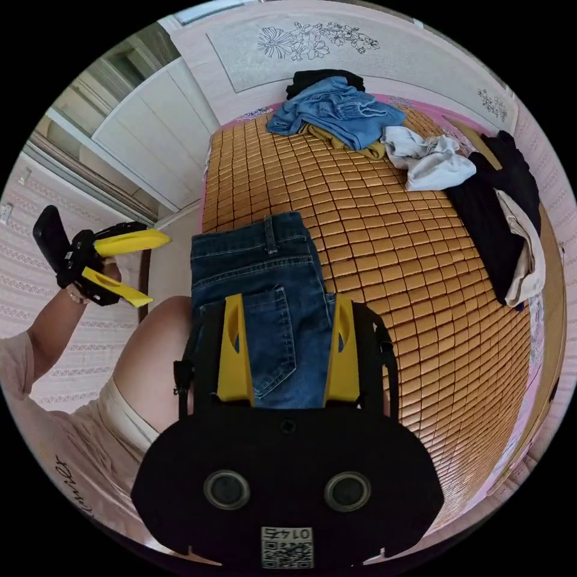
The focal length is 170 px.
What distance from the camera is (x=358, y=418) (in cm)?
4.5

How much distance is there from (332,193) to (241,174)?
204mm

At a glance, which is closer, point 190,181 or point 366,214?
point 366,214

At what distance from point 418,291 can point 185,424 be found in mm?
301

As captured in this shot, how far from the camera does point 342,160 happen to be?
26.9 cm

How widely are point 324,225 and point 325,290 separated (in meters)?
0.109

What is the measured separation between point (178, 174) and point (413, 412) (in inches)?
51.18

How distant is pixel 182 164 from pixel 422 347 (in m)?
1.178

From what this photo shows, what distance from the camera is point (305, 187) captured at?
0.272 metres

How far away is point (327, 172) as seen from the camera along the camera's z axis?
0.883 ft

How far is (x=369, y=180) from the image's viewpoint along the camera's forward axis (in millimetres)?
254

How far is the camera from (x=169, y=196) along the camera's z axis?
2.617 ft

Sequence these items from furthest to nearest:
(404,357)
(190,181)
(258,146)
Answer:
(190,181) → (258,146) → (404,357)

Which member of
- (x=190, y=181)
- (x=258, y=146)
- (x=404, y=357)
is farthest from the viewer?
(x=190, y=181)

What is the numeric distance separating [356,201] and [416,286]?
0.175 metres

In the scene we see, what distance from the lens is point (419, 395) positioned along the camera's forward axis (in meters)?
0.196

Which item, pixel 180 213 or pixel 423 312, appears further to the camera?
pixel 180 213

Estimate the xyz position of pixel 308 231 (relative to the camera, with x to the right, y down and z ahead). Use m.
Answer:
(0.027, -0.097, 0.247)

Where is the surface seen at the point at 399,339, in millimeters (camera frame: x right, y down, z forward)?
(163, 67, 215)

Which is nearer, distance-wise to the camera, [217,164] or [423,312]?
[423,312]

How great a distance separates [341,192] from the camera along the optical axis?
0.851 feet

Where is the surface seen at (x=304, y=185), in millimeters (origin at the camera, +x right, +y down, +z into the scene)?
(25, -203, 272)

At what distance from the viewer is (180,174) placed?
2.195ft
